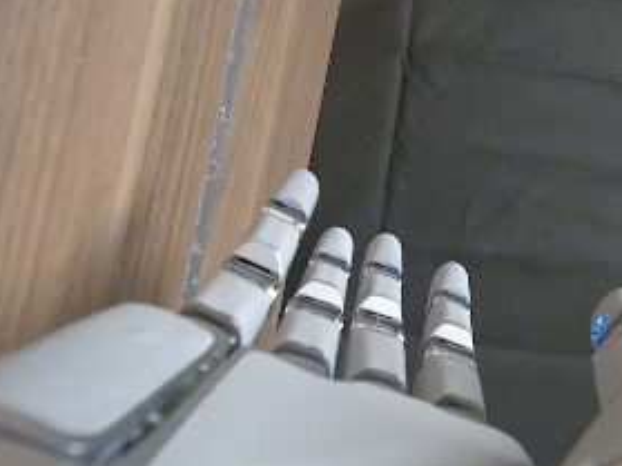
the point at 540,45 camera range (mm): 513
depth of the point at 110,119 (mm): 181
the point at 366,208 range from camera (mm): 533
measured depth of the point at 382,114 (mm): 534
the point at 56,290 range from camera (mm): 170
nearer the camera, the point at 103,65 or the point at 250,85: point at 103,65
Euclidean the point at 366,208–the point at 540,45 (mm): 252
